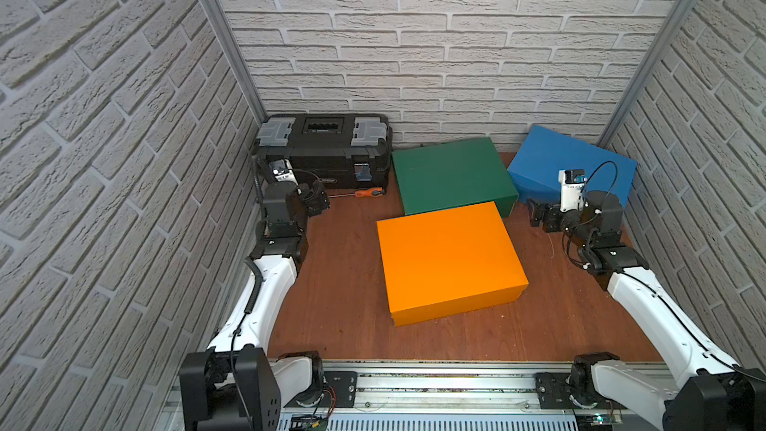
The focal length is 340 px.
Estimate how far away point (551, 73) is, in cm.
102.7
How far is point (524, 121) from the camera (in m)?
1.17
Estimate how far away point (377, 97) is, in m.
1.09
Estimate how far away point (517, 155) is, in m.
1.07
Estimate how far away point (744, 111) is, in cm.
69.7
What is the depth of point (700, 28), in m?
0.82
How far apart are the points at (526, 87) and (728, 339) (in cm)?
80.8
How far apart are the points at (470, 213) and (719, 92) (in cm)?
63.3
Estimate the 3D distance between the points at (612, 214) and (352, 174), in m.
0.70
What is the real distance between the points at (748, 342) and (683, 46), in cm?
70.9
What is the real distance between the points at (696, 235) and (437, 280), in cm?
64.4
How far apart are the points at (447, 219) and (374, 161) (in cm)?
27.9
